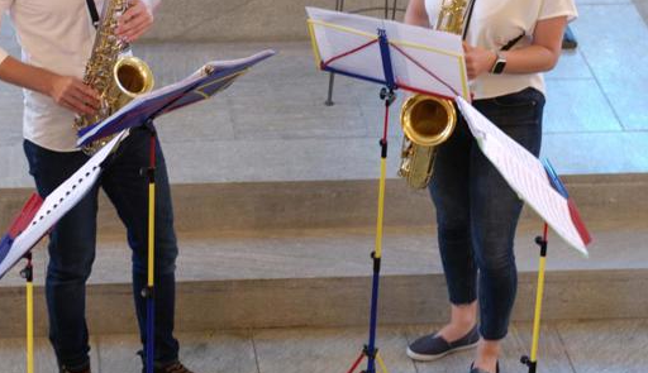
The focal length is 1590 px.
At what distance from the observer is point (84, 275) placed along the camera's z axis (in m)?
4.61

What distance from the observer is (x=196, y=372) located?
5111 millimetres

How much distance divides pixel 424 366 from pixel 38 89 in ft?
5.48

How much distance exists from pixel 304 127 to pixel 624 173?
3.83 feet

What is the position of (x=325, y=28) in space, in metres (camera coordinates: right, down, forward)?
(0.01, -0.42, 4.25)

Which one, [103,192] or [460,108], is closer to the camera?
[460,108]

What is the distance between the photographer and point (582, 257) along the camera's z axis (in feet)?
18.0

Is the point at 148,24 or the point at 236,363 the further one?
the point at 236,363

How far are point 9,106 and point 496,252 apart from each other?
2.07 metres

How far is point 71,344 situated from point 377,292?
974mm

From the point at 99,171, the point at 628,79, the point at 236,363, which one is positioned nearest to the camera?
the point at 99,171

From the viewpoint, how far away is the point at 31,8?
4283mm

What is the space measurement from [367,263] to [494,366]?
61 centimetres

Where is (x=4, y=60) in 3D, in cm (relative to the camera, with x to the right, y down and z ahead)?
(-86, -34, 423)

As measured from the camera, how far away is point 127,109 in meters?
3.84

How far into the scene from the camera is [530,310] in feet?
17.9

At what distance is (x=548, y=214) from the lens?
3720 millimetres

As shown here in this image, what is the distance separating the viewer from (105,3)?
434 cm

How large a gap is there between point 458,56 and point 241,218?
1662mm

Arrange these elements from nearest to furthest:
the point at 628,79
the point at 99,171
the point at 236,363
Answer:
the point at 99,171
the point at 236,363
the point at 628,79

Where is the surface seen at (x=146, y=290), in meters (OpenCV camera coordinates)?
(-0.51, 0.29, 4.52)

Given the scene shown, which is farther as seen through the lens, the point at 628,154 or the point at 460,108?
the point at 628,154

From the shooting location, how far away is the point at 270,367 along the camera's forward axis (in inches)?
203
